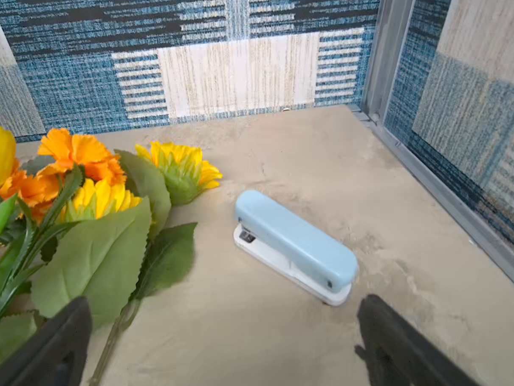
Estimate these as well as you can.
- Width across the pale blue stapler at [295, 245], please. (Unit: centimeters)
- approximately 4.9 centimeters
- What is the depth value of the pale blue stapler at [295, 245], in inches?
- approximately 8.8 inches
